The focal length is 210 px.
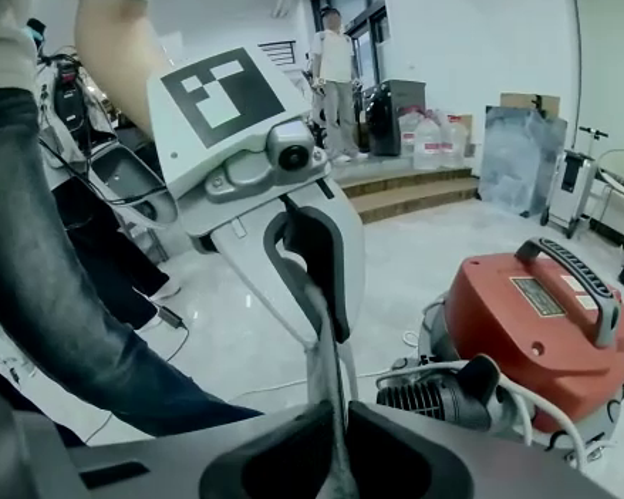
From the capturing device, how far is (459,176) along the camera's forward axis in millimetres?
1959

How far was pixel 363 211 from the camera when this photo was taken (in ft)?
4.76

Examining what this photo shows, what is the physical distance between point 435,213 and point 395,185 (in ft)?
1.55

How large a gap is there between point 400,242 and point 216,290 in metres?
1.06

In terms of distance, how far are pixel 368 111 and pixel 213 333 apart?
9.957 ft

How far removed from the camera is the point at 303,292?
6.09 inches

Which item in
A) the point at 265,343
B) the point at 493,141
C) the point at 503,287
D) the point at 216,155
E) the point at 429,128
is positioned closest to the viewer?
the point at 216,155

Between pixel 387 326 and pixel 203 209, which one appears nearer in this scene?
pixel 203 209

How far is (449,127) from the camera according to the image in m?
1.86

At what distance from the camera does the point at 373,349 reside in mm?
614

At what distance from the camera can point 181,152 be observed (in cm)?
11.8

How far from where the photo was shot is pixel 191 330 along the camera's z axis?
88.6 cm

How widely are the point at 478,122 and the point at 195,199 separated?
289.3 cm

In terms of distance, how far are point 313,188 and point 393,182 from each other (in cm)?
183.5

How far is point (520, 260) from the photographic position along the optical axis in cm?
19.0

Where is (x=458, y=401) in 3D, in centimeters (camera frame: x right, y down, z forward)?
(11.5, 11.7, 11.7)

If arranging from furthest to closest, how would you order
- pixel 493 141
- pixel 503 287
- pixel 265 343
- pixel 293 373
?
pixel 493 141 → pixel 265 343 → pixel 293 373 → pixel 503 287

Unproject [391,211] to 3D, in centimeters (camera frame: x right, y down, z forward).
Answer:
(56.4, -29.1, 149.7)

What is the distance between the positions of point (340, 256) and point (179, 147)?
12.3 cm

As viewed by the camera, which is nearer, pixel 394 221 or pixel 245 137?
pixel 245 137

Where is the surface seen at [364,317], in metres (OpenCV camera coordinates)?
(0.193, 0.250, 0.745)

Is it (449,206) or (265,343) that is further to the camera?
(449,206)

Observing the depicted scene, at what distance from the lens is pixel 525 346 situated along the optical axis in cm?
10.3
